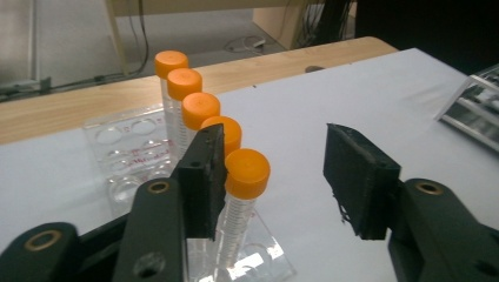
Sorting the orange-capped tube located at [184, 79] and the orange cap located at [246, 163] by pixel row counted from the top, largest first, which ends up first in the list: the orange-capped tube or the orange cap located at [246, 163]? Answer: The orange cap
Once the picture is rotated 180 degrees, which would have the larger top-origin y pixel value, the orange-capped tube or the orange cap located at [246, 163]? Answer: The orange-capped tube
